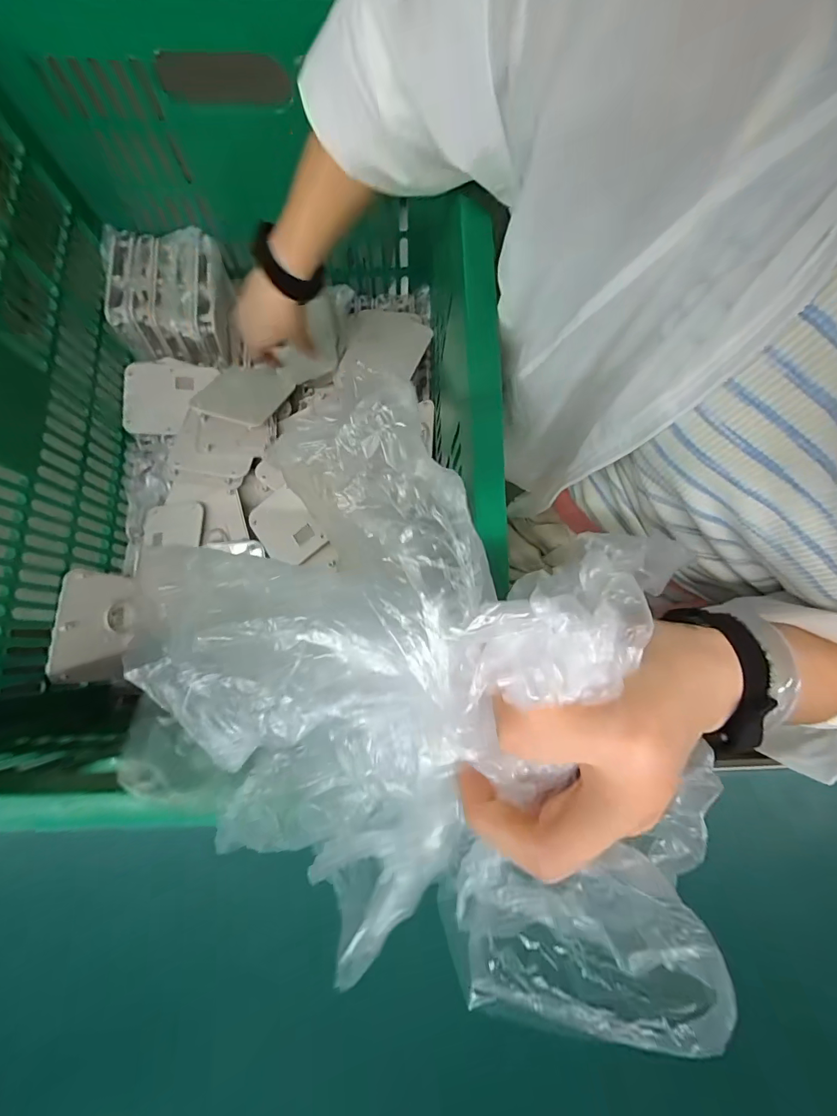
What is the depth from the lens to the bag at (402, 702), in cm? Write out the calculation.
Edges: (350, 373), (350, 988)
Actual size across the line of sight ~ 25.5 cm
Size in pixels = 988 - 373 = 615 px
Focal length ~ 430 px
Depth = focal length * actual size / size in pixels = 430 * 25.5 / 615 = 17.8 cm
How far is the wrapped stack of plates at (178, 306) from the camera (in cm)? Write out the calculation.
Edges: (191, 226), (191, 364)
Actual size across the line of sight ~ 19.2 cm
Size in pixels = 364 - 226 = 138 px
Depth = focal length * actual size / size in pixels = 430 * 19.2 / 138 = 59.8 cm
